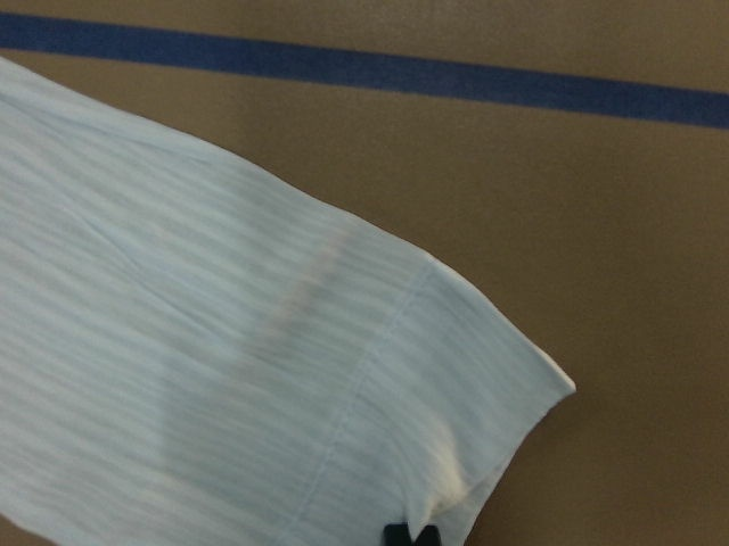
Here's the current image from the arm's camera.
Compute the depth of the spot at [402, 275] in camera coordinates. 15.3 centimetres.
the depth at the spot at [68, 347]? 15.3 centimetres.
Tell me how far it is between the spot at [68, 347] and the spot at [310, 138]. 9.3 centimetres.
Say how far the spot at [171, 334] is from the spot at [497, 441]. 10.0 centimetres.
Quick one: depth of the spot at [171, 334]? 15.3 centimetres.
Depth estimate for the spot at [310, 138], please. 15.3 centimetres.
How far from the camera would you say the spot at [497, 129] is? 15.3 centimetres.
